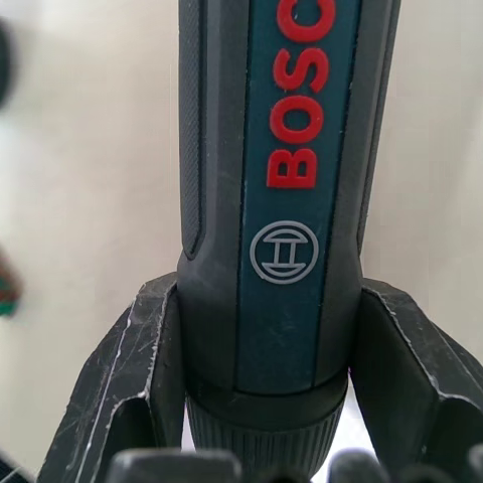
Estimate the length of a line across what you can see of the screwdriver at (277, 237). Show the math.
Real size: about 3.2 cm
Opposite edges: (183, 237), (361, 238)
Size in pixels = sqrt((361 - 183)^2 + (238 - 237)^2) = 178 px
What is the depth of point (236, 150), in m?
0.061
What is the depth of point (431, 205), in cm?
10.9
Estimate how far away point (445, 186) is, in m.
0.107
